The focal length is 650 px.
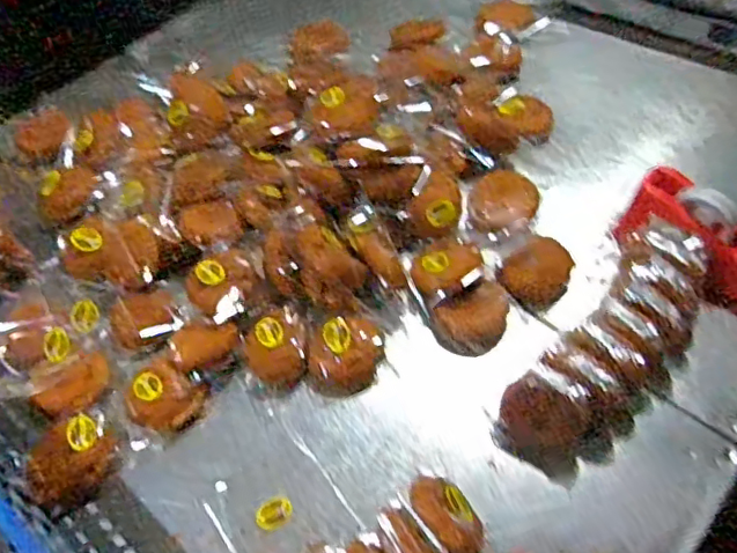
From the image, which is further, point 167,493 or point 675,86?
point 675,86

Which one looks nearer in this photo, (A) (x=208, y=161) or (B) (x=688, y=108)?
(A) (x=208, y=161)

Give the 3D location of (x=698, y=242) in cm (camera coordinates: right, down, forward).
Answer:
(39.6, -4.1, 78.3)

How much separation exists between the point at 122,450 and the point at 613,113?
87.1cm

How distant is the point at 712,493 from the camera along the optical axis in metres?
0.709

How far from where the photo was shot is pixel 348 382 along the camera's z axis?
788 mm

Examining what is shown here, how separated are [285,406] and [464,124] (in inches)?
19.17

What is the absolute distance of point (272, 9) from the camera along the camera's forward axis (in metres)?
1.340

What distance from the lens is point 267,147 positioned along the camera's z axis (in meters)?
0.918

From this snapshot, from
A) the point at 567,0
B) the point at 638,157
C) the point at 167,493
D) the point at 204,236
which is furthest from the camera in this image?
the point at 567,0

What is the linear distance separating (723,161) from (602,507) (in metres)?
0.618

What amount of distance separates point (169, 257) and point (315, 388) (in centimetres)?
26.4

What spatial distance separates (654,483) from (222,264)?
567 mm

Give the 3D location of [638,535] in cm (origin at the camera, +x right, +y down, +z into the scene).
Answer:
(28.3, 27.2, 68.5)

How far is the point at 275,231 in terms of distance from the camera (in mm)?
821

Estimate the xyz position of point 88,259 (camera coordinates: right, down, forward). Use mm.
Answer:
(-378, -23, 879)

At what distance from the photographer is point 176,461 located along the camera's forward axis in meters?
0.766

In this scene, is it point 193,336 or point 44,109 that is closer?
point 193,336

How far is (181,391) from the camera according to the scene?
0.794 m

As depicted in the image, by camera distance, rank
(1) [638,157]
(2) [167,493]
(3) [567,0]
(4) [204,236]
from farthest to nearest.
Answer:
1. (3) [567,0]
2. (1) [638,157]
3. (4) [204,236]
4. (2) [167,493]

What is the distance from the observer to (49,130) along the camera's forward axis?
107.5cm

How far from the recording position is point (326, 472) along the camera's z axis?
2.435 feet

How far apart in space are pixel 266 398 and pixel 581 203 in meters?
0.530
